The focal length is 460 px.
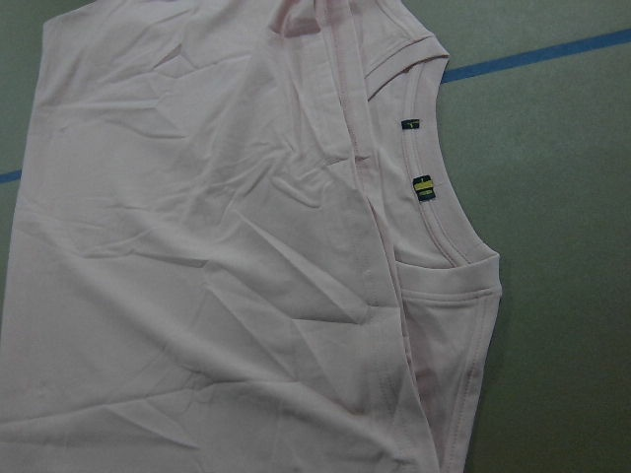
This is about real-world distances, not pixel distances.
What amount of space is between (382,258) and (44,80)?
15.63 inches

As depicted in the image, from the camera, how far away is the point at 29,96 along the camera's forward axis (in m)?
0.462

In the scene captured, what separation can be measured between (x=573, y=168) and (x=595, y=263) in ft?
0.201

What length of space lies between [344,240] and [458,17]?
192mm

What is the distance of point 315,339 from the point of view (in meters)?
0.296

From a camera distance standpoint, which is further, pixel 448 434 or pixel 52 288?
pixel 52 288

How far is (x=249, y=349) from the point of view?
307mm

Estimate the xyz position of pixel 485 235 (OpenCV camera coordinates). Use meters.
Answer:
(0.106, 0.000, 0.288)

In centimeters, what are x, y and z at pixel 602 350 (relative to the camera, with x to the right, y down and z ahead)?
(15.6, 6.3, 24.8)

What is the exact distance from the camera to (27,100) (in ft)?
1.510

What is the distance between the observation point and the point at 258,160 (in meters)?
0.352

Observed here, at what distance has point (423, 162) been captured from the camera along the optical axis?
1.031ft

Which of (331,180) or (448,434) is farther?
(331,180)

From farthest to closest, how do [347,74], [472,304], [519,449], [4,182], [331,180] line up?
1. [4,182]
2. [347,74]
3. [331,180]
4. [472,304]
5. [519,449]

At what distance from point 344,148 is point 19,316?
0.975 ft

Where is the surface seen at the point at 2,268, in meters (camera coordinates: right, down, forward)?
(-0.275, 0.029, 0.397)

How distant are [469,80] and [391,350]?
19.6 centimetres

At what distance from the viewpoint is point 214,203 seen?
13.89 inches

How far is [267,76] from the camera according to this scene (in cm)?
37.8

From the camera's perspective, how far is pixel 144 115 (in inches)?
15.92

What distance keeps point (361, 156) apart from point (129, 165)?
0.202m

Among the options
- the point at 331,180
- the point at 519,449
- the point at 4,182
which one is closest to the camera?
the point at 519,449

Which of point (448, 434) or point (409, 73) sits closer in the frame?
point (448, 434)
